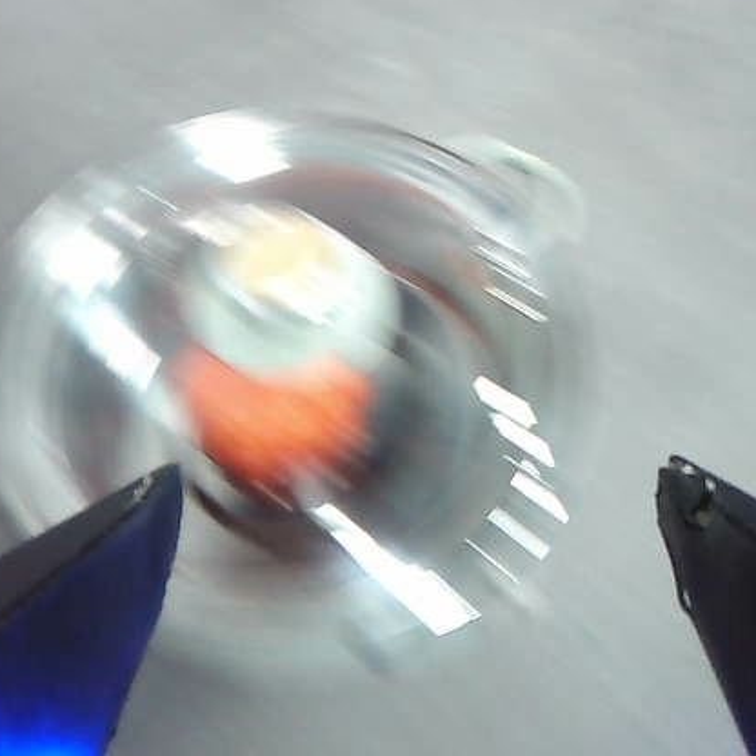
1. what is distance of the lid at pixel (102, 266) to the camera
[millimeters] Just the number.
374
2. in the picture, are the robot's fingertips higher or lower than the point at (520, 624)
higher
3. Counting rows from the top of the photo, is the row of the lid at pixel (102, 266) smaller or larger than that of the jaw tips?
smaller
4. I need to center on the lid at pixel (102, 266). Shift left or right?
left
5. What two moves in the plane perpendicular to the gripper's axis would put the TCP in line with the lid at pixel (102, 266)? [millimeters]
144 to the left / 36 down
